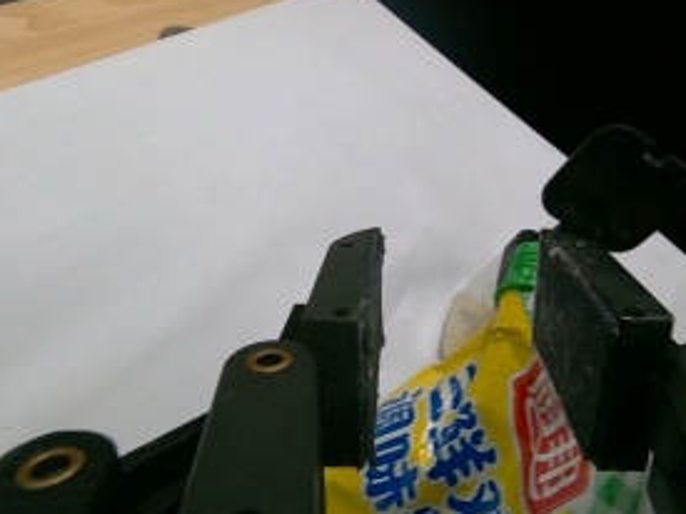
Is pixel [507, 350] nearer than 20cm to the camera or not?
yep
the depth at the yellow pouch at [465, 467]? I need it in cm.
Looks like 15.9cm.
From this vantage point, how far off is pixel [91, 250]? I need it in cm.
Maybe 30.8cm.
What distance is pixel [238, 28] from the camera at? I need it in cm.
It's roughly 46.8cm from the lens.
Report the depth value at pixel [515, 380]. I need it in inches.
Approximately 6.1in.
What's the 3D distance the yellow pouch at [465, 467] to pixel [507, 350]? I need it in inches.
About 1.5in.
